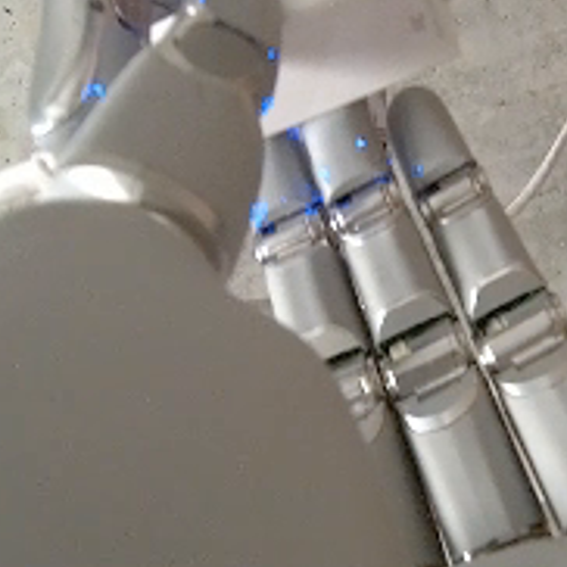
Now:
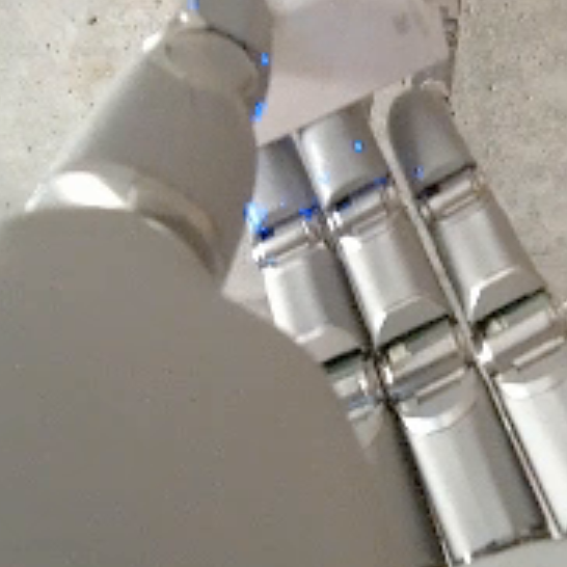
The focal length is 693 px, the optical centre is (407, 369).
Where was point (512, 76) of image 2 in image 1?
hidden
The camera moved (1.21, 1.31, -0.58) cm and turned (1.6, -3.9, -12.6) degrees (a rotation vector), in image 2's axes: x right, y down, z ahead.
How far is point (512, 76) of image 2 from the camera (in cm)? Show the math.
In image 1: hidden, so can't triangulate
Estimated depth ~ 81.5 cm
